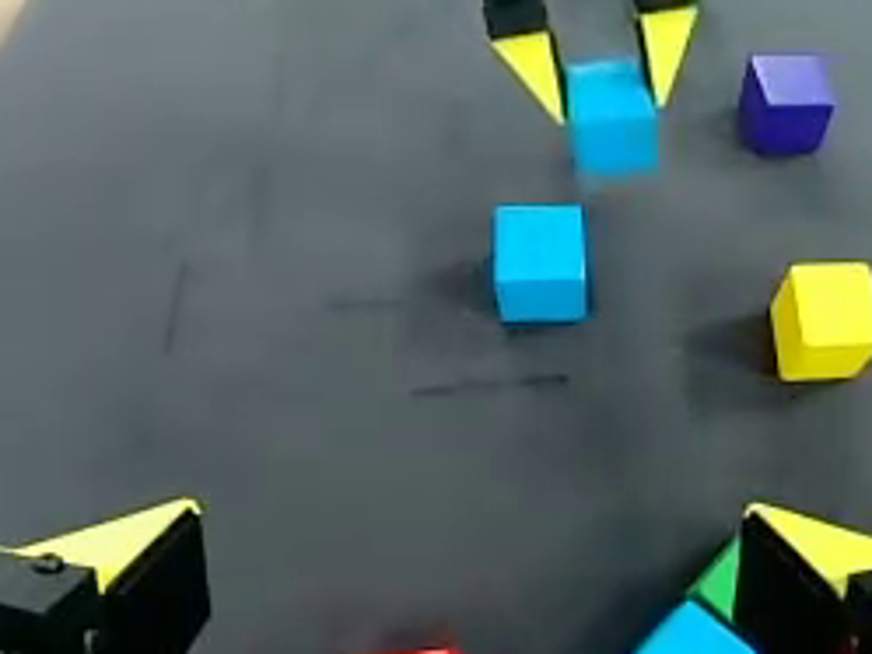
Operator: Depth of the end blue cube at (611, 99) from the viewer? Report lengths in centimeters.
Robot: 25.8
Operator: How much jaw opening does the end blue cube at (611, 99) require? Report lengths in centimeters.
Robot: 3.1
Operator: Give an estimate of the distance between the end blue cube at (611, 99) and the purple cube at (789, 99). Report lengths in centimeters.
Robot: 7.9
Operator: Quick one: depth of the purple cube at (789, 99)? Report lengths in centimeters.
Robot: 27.3
